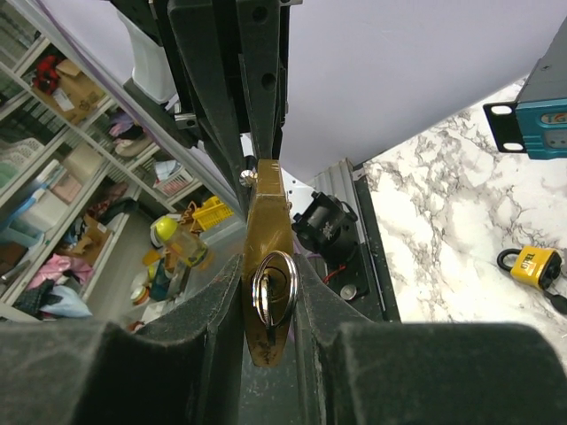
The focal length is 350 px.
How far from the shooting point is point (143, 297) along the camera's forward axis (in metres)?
2.349

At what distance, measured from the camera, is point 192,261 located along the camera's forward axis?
2.974ft

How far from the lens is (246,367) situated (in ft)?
2.049

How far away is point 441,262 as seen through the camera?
0.525 metres

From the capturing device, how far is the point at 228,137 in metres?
0.195

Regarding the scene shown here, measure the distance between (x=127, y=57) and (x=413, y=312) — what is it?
68.8cm

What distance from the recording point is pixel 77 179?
7.575 ft

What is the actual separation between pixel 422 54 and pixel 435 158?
0.694 ft

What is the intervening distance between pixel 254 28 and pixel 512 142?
181mm

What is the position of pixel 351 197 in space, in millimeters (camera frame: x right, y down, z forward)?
(141, -38, 752)

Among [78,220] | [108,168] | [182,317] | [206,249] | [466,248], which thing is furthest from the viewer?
[108,168]

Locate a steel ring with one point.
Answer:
(273, 292)

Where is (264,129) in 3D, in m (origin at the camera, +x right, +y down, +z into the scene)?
(-0.012, -0.048, 0.195)

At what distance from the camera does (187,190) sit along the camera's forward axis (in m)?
2.536

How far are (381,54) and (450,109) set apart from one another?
207mm

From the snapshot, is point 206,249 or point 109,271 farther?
point 109,271

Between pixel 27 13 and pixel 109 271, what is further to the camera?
pixel 109 271

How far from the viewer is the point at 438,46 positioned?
0.679 metres
